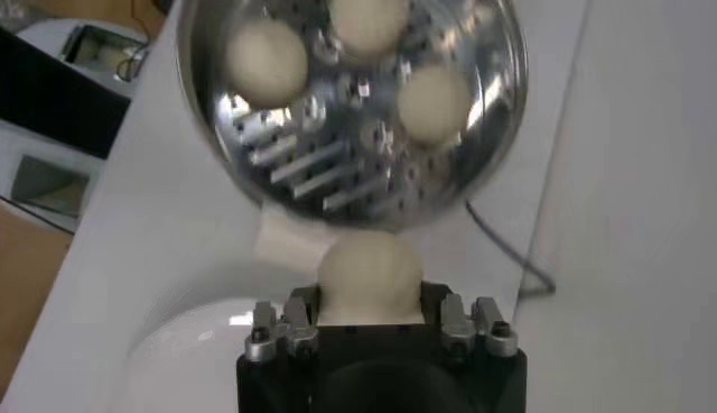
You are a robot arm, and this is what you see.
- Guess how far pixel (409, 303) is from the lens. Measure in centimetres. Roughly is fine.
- Around 23 cm
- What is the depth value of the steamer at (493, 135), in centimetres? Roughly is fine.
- Around 35 cm
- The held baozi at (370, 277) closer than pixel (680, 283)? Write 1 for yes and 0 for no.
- 1
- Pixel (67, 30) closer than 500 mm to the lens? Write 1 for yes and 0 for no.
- 0
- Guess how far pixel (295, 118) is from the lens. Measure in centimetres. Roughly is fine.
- Around 35 cm
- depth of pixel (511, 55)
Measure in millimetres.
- Around 338 mm
